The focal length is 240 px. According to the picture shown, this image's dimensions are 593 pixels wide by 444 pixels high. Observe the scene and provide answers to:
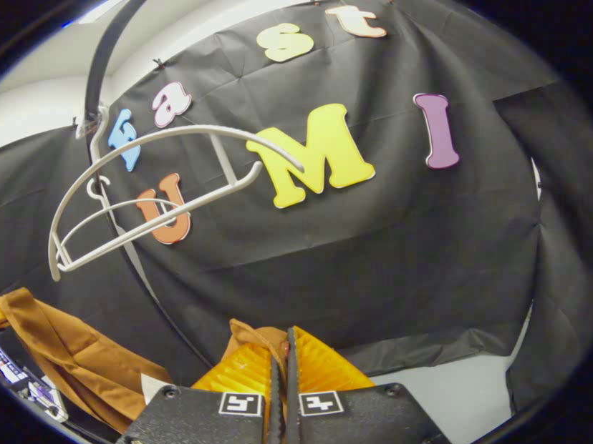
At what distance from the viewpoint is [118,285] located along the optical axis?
722 millimetres

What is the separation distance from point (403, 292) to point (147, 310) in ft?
3.461

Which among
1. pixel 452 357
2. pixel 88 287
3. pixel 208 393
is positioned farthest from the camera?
pixel 452 357

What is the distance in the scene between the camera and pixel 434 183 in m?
0.656

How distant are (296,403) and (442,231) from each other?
814 millimetres

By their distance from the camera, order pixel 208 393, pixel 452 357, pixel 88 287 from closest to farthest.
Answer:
pixel 208 393
pixel 88 287
pixel 452 357

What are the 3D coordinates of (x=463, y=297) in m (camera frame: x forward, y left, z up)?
(0.717, -0.703, -0.332)

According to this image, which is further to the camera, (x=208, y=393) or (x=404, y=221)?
(x=404, y=221)

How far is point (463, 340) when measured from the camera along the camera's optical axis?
0.760 meters

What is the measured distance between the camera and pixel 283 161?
0.724 metres

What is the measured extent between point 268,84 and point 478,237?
0.982 meters

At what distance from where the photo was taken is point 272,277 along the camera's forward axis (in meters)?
0.808

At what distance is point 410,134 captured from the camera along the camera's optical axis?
2.073ft

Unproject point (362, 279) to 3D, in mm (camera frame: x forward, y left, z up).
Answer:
(764, -234, -224)

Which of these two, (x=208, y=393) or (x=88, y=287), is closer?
(x=208, y=393)

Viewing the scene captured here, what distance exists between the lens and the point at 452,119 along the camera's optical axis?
0.580m

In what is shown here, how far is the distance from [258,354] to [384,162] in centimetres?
71.0

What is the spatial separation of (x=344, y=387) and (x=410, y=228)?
73.7cm

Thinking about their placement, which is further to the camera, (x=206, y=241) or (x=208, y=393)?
(x=206, y=241)

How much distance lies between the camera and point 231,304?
865 millimetres

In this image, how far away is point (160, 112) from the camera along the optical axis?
2.496ft

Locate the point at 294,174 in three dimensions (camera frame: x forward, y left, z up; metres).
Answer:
(0.726, 0.004, 0.176)

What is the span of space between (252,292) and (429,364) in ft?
3.376
